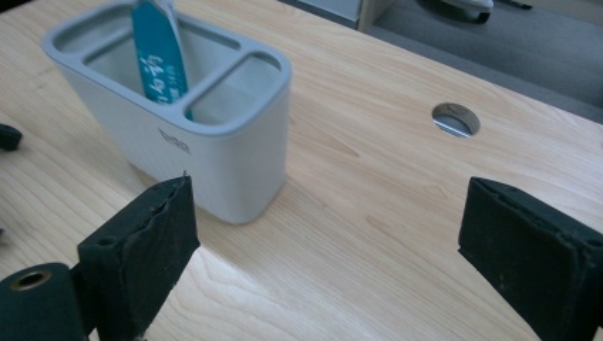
[INFO] farther-by the spot at pixel <556, 117> vs the holder at <214, 142>: 177 millimeters
[INFO] distance to the spot at pixel <407, 239> minus distance to the spot at pixel <514, 287>: 167 millimeters
[INFO] camera depth of the spot at pixel <508, 84>: 1326 millimeters
[INFO] d(the holder at <214, 142>, the spot at pixel <508, 84>): 1544 millimeters
[INFO] the spot at pixel <27, 206> camera range: 243 millimeters
[INFO] greater camera distance (the spot at pixel <545, 58>, the spot at pixel <302, 77>): the spot at pixel <545, 58>
